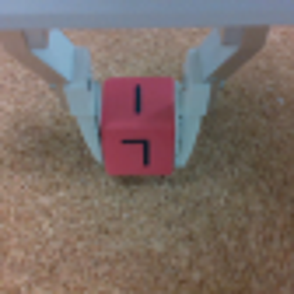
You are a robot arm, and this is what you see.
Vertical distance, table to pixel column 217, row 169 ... 0.000 m
